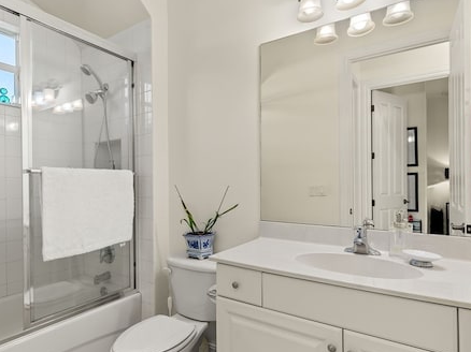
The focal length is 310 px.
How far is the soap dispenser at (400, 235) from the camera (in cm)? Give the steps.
Edge pixels: (402, 210), (397, 255)
Actual size ≈ 18.4 cm
Size in pixels = √((402 − 397)² + (255 − 210)²) = 45 px
Distance from the camera = focal length × actual size / size in pixels = 310 × 18.4 / 45 = 126.8 cm
